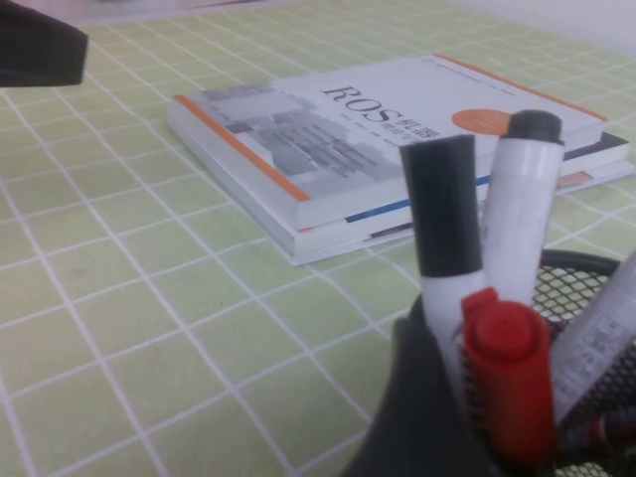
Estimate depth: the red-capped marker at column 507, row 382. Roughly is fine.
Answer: 9 cm
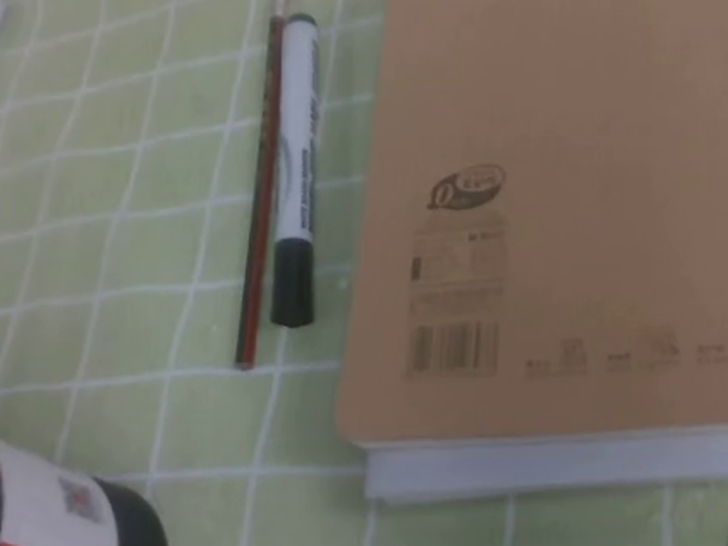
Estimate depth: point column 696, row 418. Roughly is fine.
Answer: 27 cm
